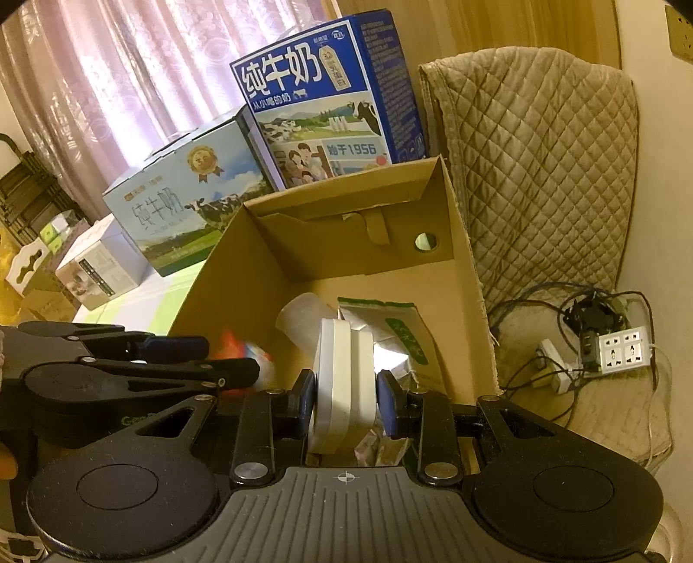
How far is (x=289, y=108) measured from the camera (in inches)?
14.90

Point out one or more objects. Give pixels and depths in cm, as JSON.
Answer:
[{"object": "white container", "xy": [342, 381], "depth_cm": 12.9}]

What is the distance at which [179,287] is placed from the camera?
49.9 centimetres

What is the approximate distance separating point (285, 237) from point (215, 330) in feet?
0.454

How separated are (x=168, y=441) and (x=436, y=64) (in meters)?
0.498

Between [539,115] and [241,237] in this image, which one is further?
[539,115]

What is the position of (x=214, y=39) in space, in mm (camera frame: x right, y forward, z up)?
(-534, 903, 1046)

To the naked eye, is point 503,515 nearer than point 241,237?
Yes

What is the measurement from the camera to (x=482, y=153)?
0.436m

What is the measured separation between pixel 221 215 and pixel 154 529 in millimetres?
498

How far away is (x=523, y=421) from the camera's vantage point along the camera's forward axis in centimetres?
7.5

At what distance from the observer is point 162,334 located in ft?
1.420

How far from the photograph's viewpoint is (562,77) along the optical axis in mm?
331

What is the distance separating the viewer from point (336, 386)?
0.416 feet

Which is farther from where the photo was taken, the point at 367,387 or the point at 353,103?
the point at 353,103

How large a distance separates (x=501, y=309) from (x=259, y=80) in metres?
0.623

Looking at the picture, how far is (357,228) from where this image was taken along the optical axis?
1.090 ft

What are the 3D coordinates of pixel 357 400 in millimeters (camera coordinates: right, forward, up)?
(4, 127, -41)
